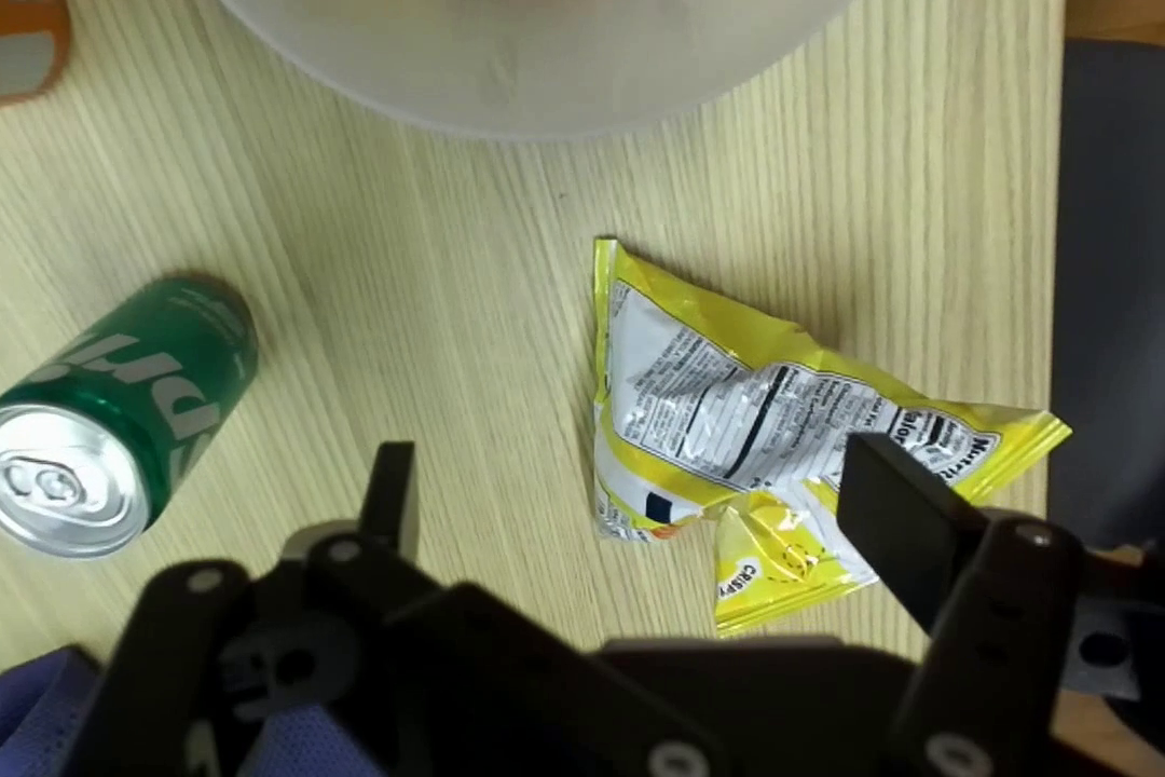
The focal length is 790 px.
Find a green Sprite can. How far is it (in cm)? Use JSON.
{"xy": [118, 398], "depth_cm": 22.6}
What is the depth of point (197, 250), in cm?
29.9
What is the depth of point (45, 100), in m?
0.28
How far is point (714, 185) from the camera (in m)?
0.28
